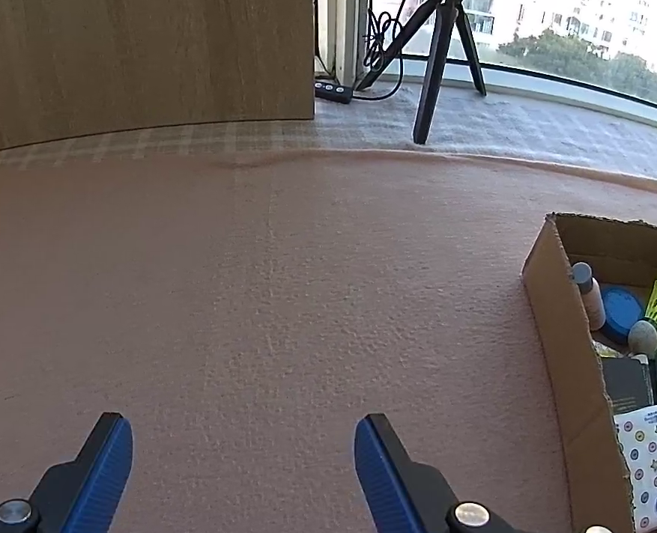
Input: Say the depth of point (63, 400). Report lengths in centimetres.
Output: approx. 25.5 centimetres
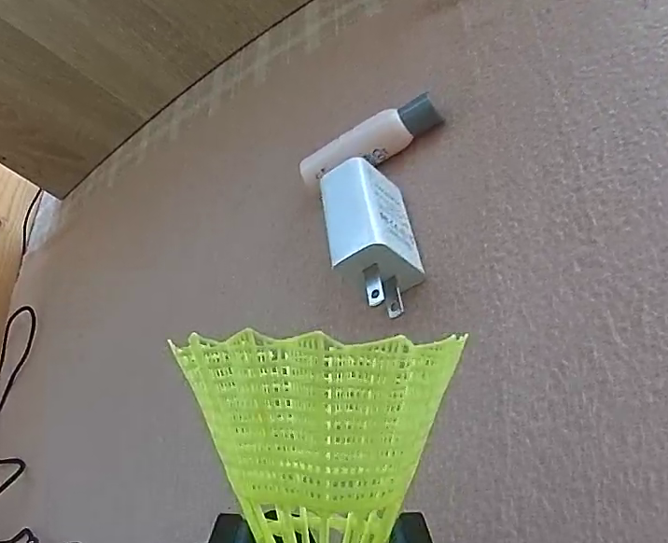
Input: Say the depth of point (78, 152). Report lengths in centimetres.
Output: approx. 52.4 centimetres
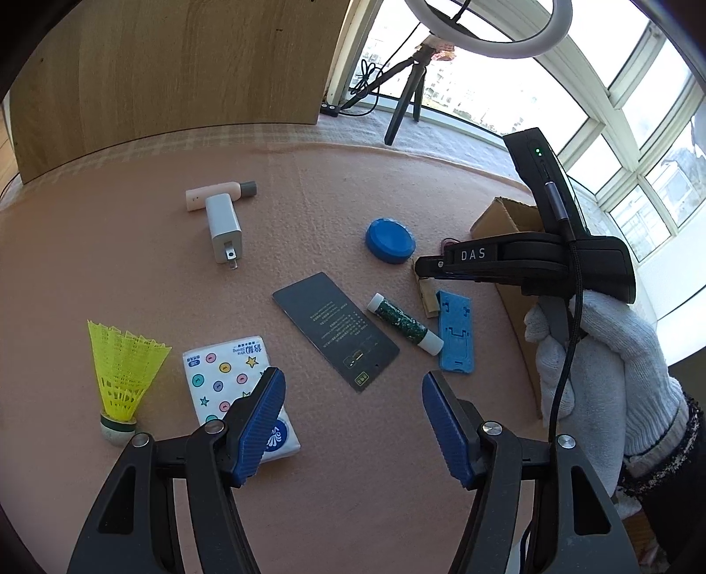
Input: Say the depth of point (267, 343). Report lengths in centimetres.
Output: approx. 18.6 centimetres
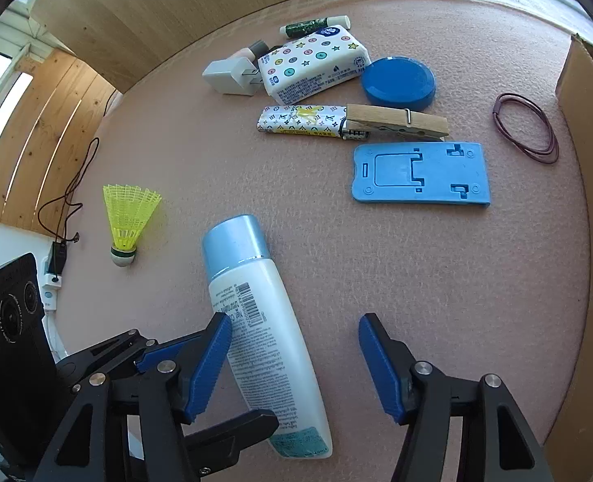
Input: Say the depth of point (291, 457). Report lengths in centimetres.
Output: approx. 10.1 centimetres
